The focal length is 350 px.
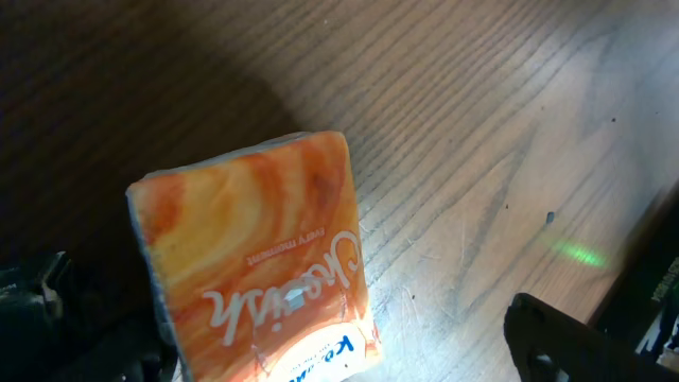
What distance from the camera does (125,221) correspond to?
3.46 inches

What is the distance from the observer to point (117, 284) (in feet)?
0.29

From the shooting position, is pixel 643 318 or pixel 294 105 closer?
pixel 294 105

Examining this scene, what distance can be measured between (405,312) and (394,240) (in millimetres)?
36

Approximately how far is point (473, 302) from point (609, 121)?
5.87 inches

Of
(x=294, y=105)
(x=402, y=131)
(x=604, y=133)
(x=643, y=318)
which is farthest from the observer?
(x=643, y=318)

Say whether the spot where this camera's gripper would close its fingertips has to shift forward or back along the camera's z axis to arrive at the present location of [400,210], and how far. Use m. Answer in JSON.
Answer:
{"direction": "forward", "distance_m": 0.043}

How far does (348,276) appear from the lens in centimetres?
8.8

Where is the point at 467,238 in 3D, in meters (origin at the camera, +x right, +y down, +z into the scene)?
(0.060, 0.022, 0.166)

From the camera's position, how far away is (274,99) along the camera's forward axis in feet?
0.33

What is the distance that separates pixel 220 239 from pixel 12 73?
0.06m

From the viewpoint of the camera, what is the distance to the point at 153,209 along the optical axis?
0.216ft

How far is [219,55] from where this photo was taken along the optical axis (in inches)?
3.58

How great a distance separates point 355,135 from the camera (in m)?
0.12

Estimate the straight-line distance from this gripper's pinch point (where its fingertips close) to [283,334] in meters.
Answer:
0.02

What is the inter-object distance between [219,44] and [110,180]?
0.145 ft

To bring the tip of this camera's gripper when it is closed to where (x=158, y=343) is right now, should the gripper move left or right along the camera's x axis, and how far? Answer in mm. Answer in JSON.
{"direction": "left", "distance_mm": 46}

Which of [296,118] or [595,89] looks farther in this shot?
[595,89]

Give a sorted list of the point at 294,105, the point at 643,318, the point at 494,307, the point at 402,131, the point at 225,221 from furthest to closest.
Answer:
the point at 643,318 → the point at 494,307 → the point at 402,131 → the point at 294,105 → the point at 225,221

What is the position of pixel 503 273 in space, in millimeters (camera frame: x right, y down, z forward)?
(89, 45, 189)

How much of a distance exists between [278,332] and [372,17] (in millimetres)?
99

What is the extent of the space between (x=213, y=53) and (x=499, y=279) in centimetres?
17.6

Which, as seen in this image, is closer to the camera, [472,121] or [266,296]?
[266,296]

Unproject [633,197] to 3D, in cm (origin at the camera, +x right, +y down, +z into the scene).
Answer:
(22.9, 0.5, 26.7)

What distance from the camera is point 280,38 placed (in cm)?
9.8

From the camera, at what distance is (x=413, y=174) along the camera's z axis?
13.8cm

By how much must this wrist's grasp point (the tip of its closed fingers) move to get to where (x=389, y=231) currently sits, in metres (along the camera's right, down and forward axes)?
(0.020, -0.018, 0.043)
